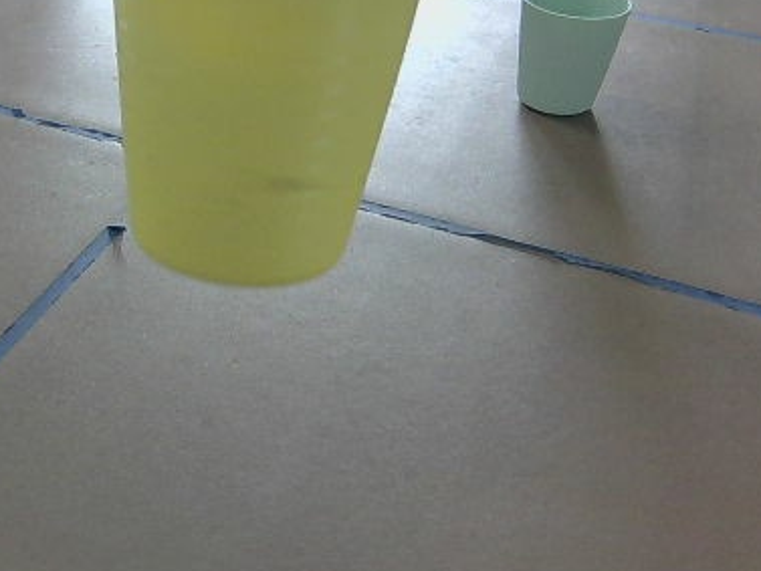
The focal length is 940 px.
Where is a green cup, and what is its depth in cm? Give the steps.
Pixel: (574, 19)
Endpoints: (518, 44), (615, 50)
Size in pixels = sqrt((615 - 518)^2 + (50 - 44)^2) = 97 px
True size: about 6.6 cm
Distance = focal length * true size / size in pixels = 940 * 6.6 / 97 = 64.0 cm
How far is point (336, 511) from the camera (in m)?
0.398
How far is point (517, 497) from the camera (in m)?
0.406
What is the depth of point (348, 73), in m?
0.273
